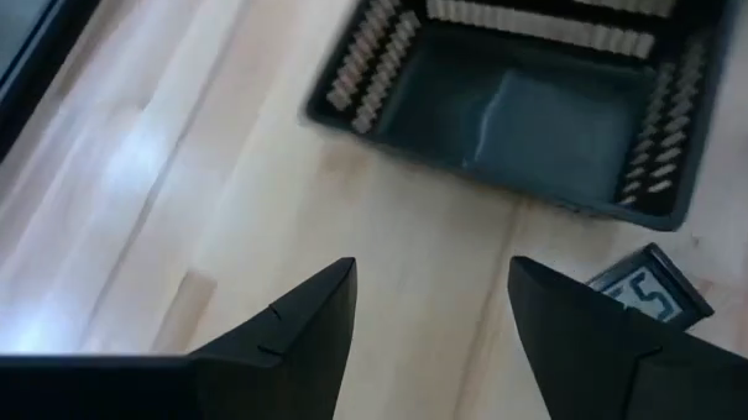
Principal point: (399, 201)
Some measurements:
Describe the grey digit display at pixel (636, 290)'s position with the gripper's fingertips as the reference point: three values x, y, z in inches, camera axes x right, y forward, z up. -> (3.5, 2.2, -0.7)
